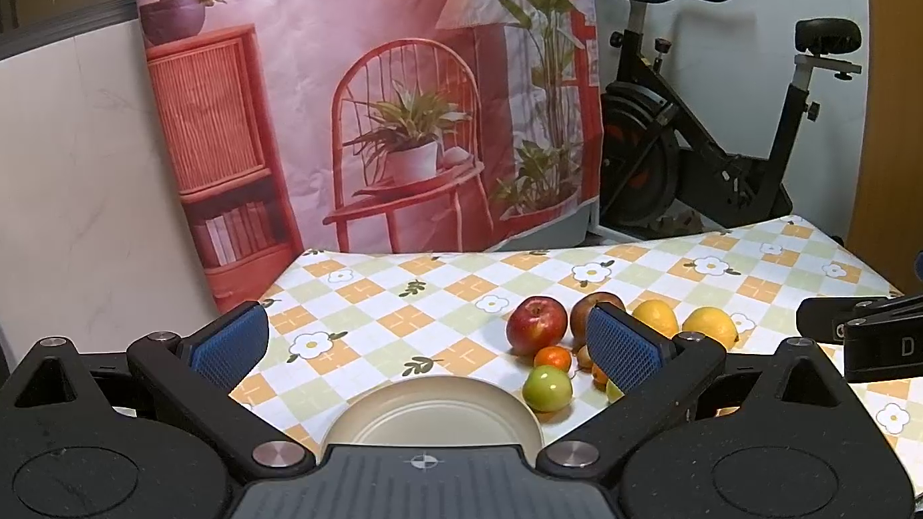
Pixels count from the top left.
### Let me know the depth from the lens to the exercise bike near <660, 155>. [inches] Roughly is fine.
58 in.

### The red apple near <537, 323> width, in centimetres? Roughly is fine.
7 cm

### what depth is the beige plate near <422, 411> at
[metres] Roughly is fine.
0.46 m or so.

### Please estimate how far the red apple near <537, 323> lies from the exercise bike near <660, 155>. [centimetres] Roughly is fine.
119 cm or so.

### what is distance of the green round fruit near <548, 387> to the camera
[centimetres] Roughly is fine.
About 43 cm.

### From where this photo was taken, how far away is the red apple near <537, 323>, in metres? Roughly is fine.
Approximately 0.50 m.

